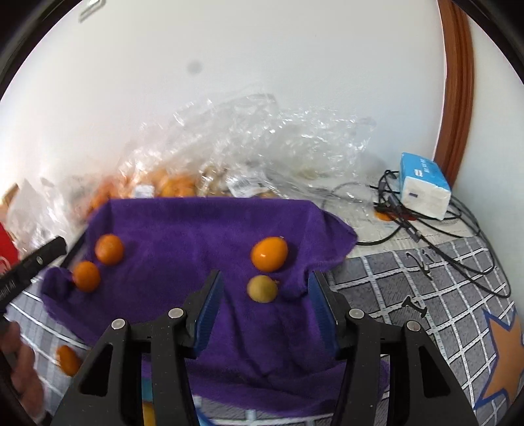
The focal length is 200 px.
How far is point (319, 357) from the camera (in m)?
0.12
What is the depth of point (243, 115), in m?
0.30
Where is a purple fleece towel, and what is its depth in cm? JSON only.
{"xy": [266, 358], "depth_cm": 12.9}
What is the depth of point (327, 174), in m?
0.30
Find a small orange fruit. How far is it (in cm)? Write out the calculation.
Pixel: (268, 253)
Opposite edges: (253, 263), (287, 246)
Span in pixels = √((287 − 253)² + (263 − 246)²) = 38 px
Physical span ≈ 3.6 cm
Distance from the camera = focal length × physical span / span in pixels = 200 × 3.6 / 38 = 18.9 cm
